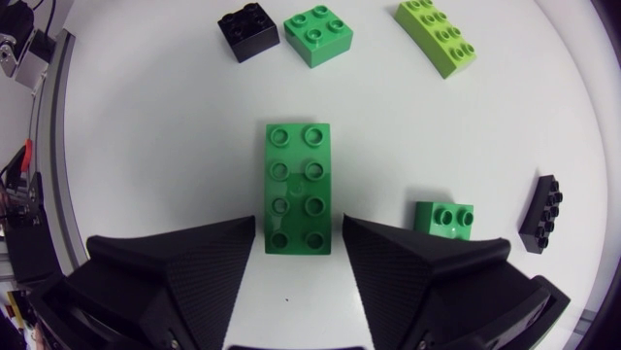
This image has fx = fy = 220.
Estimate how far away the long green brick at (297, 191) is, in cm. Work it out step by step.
Actual size: about 6.2 cm
Opposite edges: (297, 123), (297, 255)
Apparent size = 255 - 123 = 132 px
Depth = focal length * actual size / apparent size = 220 * 6.2 / 132 = 10.3 cm
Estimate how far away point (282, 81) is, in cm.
13.0
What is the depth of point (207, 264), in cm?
5.8
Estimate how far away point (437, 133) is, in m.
0.122
